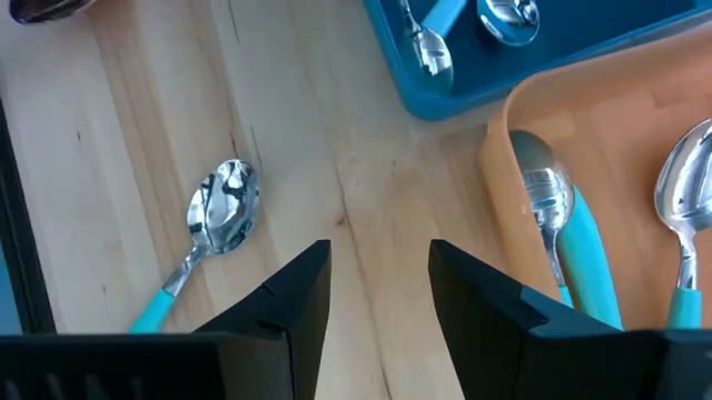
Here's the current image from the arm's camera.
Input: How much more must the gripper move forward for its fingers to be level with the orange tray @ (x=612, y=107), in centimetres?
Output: Approximately 10.3cm.
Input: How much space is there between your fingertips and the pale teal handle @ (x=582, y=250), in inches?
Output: The fingertips are 4.8in from the pale teal handle @ (x=582, y=250).
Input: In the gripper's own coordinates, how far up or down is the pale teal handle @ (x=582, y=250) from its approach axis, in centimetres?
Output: The up/down offset of the pale teal handle @ (x=582, y=250) from the tool axis, in the tool frame, is 3.0cm down.
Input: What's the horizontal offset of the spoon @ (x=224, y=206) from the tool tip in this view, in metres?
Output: Should be 0.078m to the left.
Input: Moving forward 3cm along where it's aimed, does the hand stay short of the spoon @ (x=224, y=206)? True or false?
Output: true
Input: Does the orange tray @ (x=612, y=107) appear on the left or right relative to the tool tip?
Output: Should be right.
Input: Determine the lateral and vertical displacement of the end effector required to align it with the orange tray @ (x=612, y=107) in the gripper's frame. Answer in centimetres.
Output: In gripper coordinates, pointing the fingers straight at the orange tray @ (x=612, y=107) calls for a shift of 12.6cm to the right and 3.5cm up.
